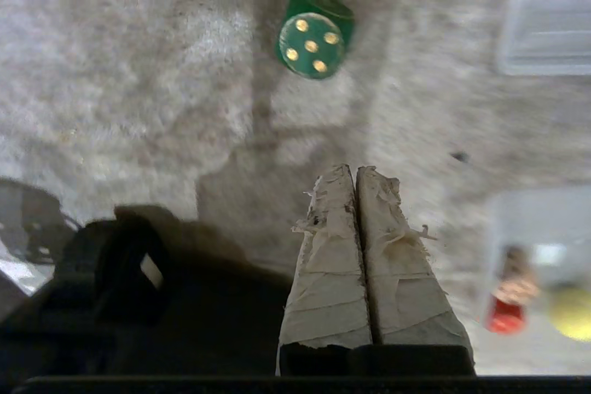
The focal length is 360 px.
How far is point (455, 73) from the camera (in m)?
0.304
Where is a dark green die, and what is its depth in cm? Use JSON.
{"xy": [318, 25], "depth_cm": 24.1}
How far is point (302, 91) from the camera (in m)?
0.329
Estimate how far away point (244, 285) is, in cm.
50.3
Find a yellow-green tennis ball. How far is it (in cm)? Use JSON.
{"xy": [578, 312], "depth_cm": 45.0}
